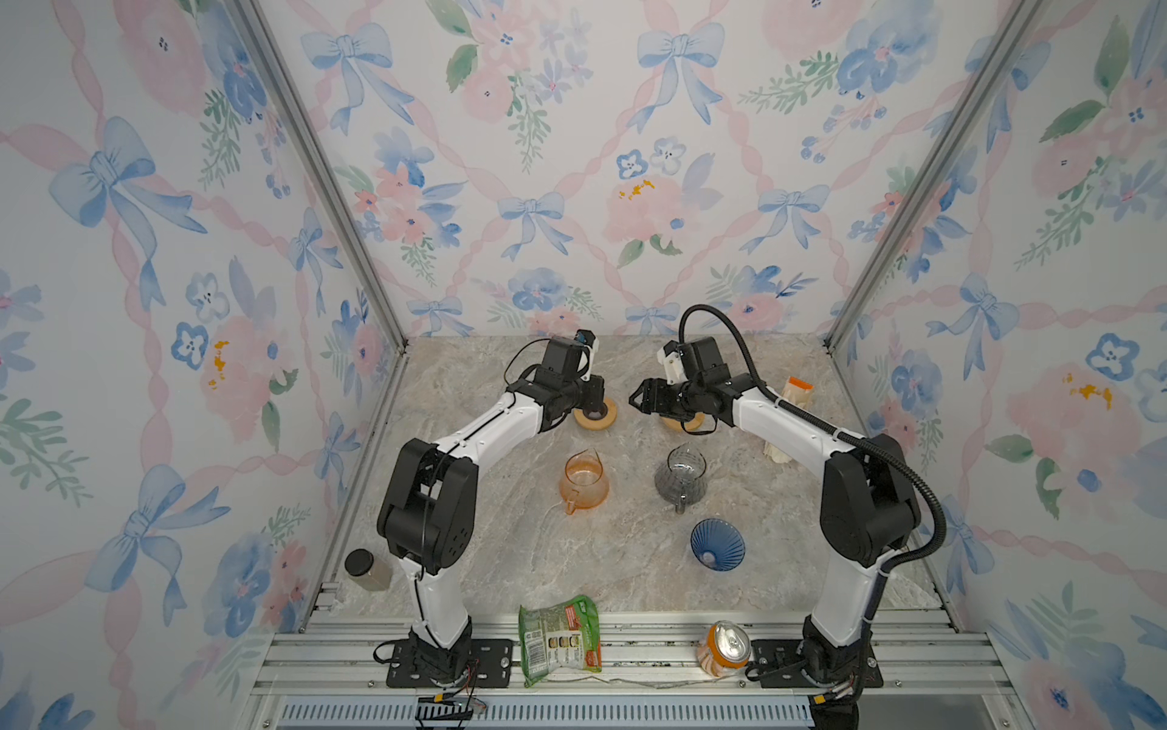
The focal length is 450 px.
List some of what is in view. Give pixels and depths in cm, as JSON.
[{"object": "grey glass carafe", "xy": [679, 482], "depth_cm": 88.3}, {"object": "blue glass dripper cone", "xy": [716, 544], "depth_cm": 84.4}, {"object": "orange glass carafe", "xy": [585, 487], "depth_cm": 95.1}]
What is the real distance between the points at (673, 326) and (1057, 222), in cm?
74.3
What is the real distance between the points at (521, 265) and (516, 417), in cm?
57.3
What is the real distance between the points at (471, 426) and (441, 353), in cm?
69.3
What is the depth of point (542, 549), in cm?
87.7
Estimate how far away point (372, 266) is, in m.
1.071
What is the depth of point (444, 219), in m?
0.999
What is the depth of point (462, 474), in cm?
49.4
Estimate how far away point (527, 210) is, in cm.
98.4
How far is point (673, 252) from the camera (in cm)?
106.6
